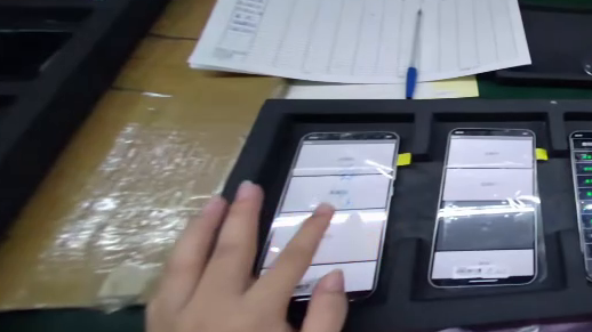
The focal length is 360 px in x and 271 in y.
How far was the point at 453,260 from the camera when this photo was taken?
27.2 cm

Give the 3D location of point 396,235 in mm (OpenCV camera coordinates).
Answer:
(63, 72, 305)

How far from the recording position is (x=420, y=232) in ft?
0.966

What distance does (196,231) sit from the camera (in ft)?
0.909

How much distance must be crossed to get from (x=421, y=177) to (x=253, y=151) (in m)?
0.128

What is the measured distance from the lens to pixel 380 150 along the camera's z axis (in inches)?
13.10

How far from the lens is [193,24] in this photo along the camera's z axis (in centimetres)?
46.8

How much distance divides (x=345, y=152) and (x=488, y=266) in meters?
0.167

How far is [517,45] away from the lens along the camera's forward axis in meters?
0.315

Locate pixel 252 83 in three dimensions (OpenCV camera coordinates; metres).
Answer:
(-0.039, -0.098, 0.409)

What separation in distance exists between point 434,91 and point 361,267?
0.662 ft

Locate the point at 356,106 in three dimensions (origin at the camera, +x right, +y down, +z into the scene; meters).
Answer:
(0.037, -0.063, 0.343)

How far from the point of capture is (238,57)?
1.340 ft

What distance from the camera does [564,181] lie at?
0.256 m

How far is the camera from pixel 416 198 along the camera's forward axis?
1.008 feet

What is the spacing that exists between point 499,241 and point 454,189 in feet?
0.212
